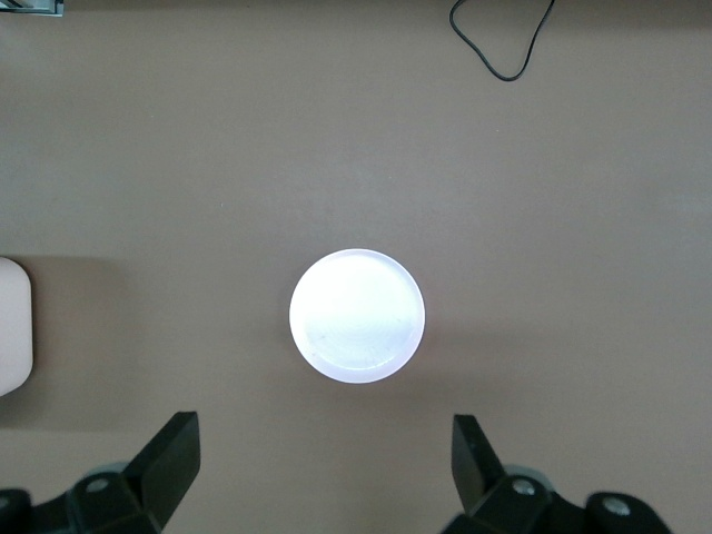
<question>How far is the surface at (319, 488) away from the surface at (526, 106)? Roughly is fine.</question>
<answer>Looks like 24 in.</answer>
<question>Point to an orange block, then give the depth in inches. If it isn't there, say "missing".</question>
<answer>missing</answer>
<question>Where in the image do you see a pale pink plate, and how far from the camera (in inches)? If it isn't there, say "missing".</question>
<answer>(357, 316), 24 in</answer>
